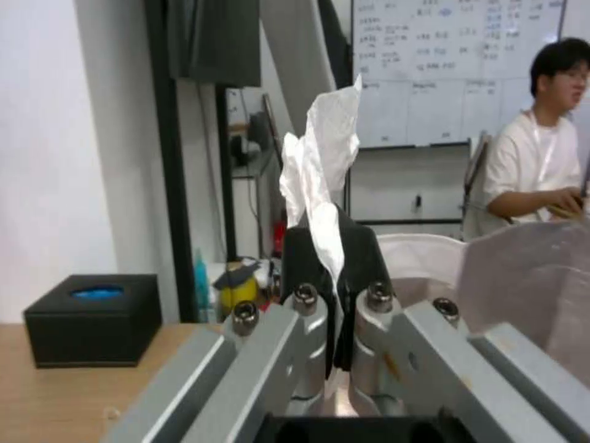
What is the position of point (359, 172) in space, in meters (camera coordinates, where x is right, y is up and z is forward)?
(0.577, 0.329, 2.742)

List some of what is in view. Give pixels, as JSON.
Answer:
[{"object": "crumpled white tissue", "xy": [322, 154]}]

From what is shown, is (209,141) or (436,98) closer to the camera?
(209,141)

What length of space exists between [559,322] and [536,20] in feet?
9.506

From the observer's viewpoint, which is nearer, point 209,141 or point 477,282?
point 477,282

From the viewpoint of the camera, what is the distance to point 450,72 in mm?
2423

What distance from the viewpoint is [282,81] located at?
1.772 m

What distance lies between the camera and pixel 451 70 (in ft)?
7.929

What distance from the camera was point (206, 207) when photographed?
1170 millimetres

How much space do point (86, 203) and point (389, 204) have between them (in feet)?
8.390

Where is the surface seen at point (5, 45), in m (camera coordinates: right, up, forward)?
(-0.554, 0.248, 0.561)

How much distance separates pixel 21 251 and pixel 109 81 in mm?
351

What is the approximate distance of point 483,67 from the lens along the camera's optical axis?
2403 mm

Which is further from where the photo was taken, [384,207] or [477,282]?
[384,207]

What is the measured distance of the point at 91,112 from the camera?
1.924 ft

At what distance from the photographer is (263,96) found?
2.675 m

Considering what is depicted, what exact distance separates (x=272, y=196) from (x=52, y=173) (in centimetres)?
204.2

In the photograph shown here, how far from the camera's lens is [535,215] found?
1.413 metres
